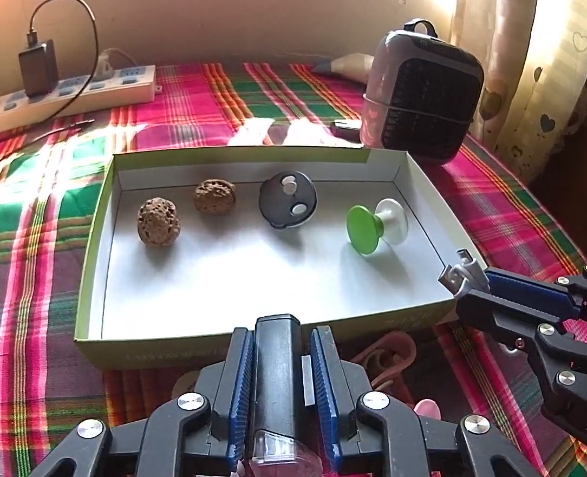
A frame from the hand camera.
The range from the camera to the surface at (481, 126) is 455 millimeters.
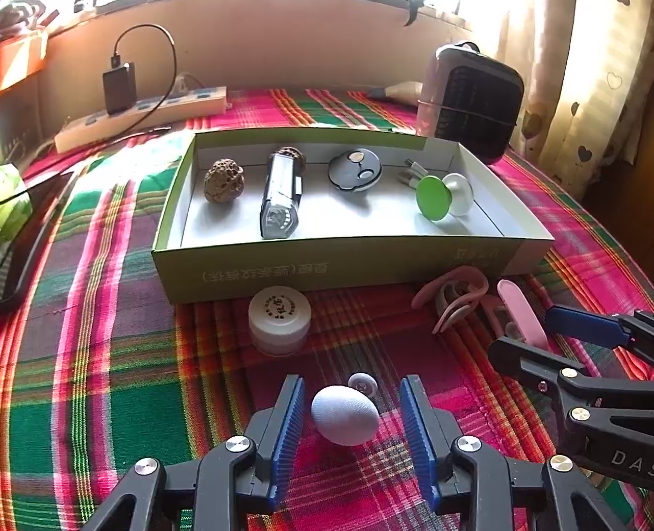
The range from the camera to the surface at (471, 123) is 287 millimeters.
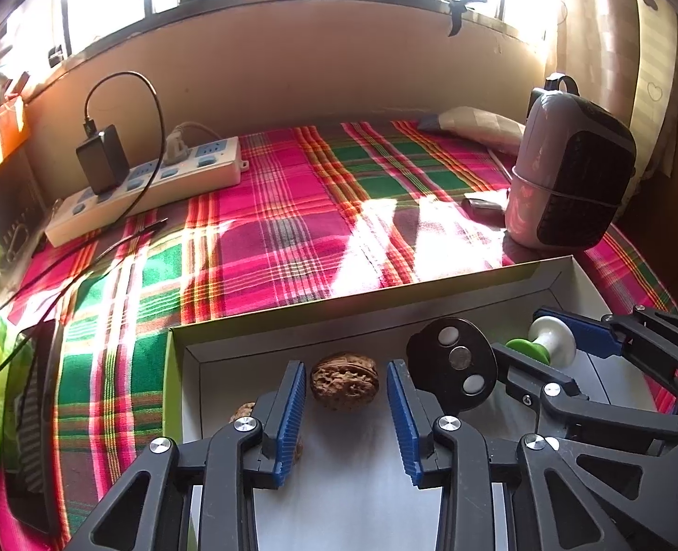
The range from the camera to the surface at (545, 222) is 171 millimeters.
